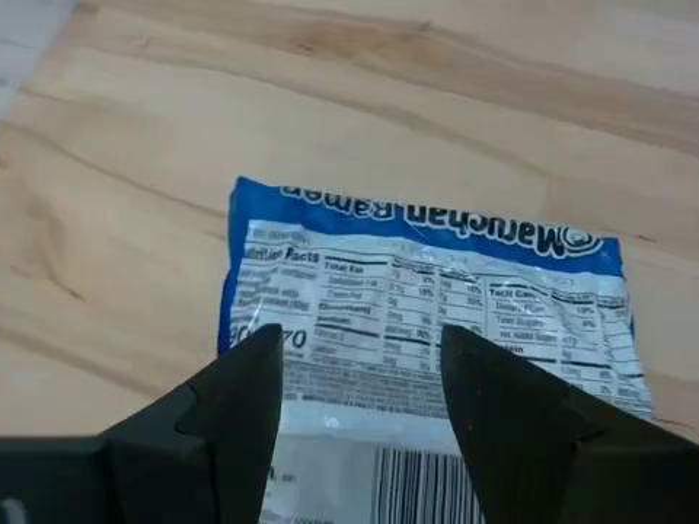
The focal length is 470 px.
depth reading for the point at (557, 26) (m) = 0.21
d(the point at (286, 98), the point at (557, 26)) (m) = 0.12
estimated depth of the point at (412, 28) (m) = 0.22
